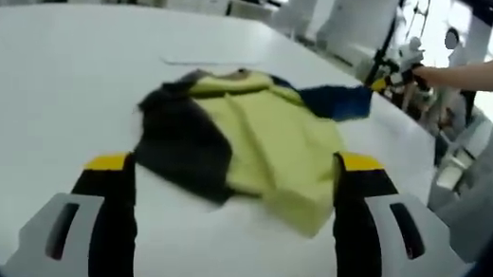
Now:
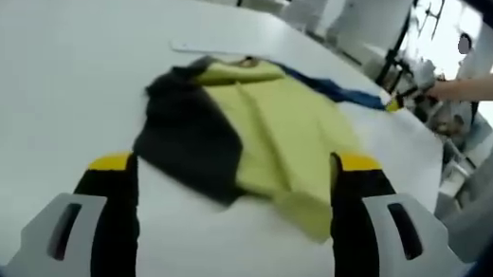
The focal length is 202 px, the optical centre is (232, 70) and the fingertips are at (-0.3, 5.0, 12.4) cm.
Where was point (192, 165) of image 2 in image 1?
[186, 169]
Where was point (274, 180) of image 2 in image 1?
[262, 181]
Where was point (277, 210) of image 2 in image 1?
[266, 208]
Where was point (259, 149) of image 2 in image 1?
[247, 153]
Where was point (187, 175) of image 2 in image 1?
[181, 178]
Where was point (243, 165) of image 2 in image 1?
[232, 168]
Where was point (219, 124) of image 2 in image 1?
[209, 131]
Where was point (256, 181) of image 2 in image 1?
[245, 182]
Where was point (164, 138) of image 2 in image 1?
[157, 146]
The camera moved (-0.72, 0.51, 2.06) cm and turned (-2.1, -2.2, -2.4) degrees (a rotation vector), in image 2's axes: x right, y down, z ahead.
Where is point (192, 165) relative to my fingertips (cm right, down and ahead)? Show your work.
In image 1: (186, 169)
Lens distortion: too large to triangulate
Depth ≈ 17.7 cm
Right of the camera ≈ -3.9 cm
Down from the camera ≈ 9.2 cm
From the fingertips = (right, down, depth) - fingertips = (-3.9, 9.2, 17.7) - (-0.3, 5.0, 12.4) = (-3.6, 4.2, 5.3) cm
Would closing now pinch that exact spot? no
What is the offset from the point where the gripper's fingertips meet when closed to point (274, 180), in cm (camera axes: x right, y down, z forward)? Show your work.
In image 1: (262, 181)
Lens distortion: too large to triangulate
Depth ≈ 18.1 cm
Right of the camera ≈ 4.3 cm
Down from the camera ≈ 11.2 cm
From the fingertips = (right, down, depth) - fingertips = (4.3, 11.2, 18.1) - (-0.3, 5.0, 12.4) = (4.6, 6.2, 5.7) cm
Would closing now pinch that exact spot? no
